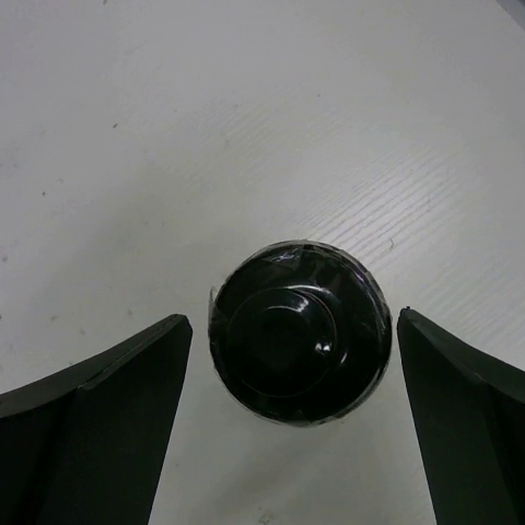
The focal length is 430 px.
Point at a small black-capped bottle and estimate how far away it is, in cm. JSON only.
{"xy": [301, 330], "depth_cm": 11.5}
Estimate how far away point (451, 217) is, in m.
0.240
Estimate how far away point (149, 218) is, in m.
0.257
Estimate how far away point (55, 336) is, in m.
0.252
